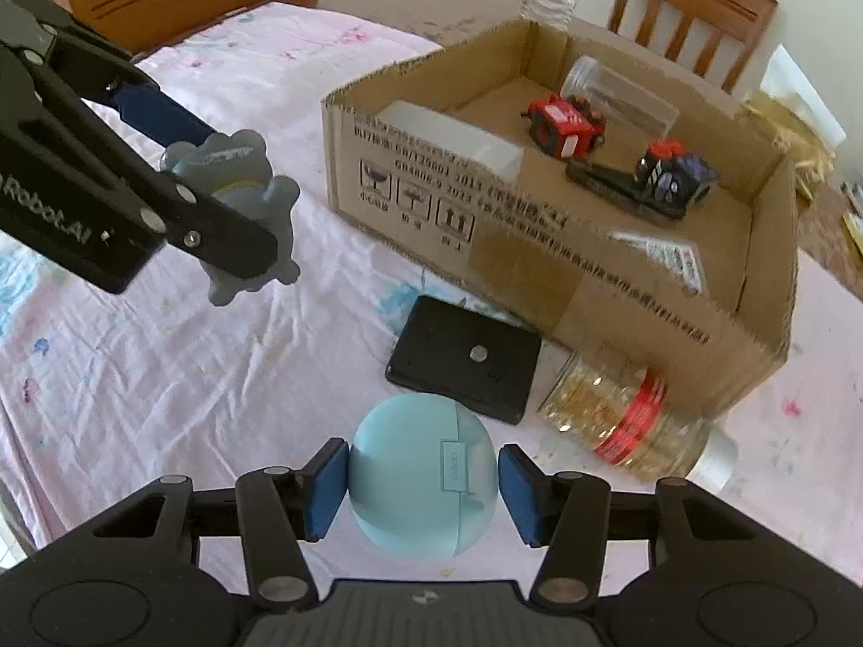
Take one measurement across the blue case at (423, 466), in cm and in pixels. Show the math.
True span ≈ 5.1 cm
Opposite edges: (423, 393), (423, 560)
Apparent span = 560 - 393 = 167 px
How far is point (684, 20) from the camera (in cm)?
83.9
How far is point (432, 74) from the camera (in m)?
0.274
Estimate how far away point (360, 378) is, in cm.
22.3
